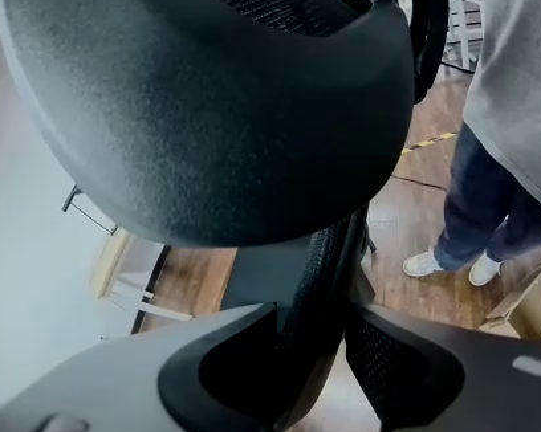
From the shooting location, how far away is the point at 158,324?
1773mm

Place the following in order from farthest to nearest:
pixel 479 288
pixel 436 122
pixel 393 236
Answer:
1. pixel 436 122
2. pixel 393 236
3. pixel 479 288

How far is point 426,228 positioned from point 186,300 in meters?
1.881

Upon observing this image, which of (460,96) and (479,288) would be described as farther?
(460,96)

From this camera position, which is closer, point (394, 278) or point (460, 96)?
point (394, 278)

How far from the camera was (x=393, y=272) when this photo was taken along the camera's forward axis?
2.746 ft

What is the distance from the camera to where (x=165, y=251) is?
90.32 inches

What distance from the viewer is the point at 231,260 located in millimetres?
1602

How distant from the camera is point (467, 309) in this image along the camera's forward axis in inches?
21.51

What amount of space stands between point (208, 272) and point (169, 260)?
0.836m

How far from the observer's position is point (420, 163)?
1017mm

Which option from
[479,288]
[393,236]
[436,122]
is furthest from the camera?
[436,122]

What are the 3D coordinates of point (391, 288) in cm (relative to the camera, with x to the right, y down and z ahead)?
(55.9, 35.0, 80.5)

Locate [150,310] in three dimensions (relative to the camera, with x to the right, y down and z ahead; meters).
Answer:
(-0.858, 0.658, 1.279)

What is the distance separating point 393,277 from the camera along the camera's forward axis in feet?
2.704

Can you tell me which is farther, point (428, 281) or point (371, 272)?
point (371, 272)

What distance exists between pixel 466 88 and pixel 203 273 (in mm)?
2856

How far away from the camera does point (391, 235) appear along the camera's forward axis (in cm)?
93.2

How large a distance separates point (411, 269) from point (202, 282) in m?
1.564

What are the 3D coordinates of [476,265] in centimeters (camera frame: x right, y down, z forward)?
(87.3, 22.9, 57.9)

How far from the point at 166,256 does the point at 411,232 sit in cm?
245.9

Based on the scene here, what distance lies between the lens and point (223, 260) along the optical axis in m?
1.662

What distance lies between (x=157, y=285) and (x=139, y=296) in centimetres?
22.1
